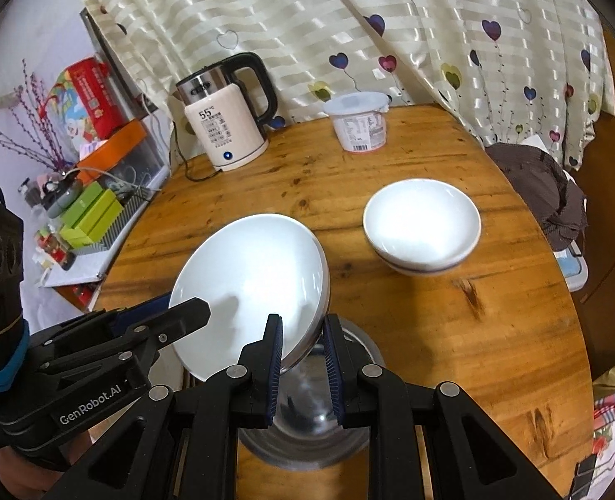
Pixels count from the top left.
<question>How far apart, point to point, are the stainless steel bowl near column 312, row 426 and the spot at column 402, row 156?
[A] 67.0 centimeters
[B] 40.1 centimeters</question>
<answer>[B] 40.1 centimeters</answer>
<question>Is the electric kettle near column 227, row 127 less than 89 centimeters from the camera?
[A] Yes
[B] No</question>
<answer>[A] Yes</answer>
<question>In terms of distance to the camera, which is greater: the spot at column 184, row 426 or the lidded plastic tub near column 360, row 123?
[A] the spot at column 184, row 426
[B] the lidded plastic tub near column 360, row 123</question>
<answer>[B] the lidded plastic tub near column 360, row 123</answer>
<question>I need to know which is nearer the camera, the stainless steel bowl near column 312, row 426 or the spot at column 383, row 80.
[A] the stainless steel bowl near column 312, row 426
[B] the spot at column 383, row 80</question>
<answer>[A] the stainless steel bowl near column 312, row 426</answer>
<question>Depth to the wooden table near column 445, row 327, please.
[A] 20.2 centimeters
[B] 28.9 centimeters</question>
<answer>[A] 20.2 centimeters</answer>
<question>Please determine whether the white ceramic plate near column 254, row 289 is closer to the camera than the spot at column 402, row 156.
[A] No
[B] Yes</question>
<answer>[B] Yes</answer>
